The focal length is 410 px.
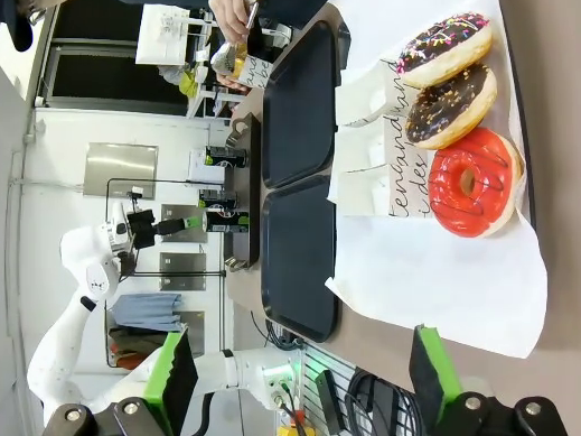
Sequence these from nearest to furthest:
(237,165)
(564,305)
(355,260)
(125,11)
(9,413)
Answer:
(564,305) → (355,260) → (237,165) → (9,413) → (125,11)

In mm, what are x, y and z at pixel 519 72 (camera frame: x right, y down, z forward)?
(202, -128, 301)

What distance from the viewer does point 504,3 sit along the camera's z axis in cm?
30.7

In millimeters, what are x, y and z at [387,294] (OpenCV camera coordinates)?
(110, 86, 443)

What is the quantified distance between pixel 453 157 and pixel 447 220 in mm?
54

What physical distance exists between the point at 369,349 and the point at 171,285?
296.2 cm

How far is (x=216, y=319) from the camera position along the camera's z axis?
3313 mm

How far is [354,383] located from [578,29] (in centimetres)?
72.9

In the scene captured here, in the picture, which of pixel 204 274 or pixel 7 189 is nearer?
pixel 7 189

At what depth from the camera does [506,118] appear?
30.1 cm

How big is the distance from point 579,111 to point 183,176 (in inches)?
130.90

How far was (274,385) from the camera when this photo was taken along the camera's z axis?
3.536ft

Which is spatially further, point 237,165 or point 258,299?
point 237,165

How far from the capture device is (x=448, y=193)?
330mm

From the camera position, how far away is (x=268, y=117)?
0.911 metres

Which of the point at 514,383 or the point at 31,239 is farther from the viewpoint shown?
the point at 31,239

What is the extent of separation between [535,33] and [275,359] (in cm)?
106.4

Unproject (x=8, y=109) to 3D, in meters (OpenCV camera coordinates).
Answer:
(-2.133, -0.827, 2.469)

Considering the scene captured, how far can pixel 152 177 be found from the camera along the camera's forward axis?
129.06 inches

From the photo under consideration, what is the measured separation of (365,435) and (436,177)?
2.034 ft

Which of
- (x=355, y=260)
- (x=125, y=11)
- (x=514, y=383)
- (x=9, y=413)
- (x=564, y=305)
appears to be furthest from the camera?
(x=125, y=11)

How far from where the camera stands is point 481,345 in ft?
1.033

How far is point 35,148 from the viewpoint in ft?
9.639
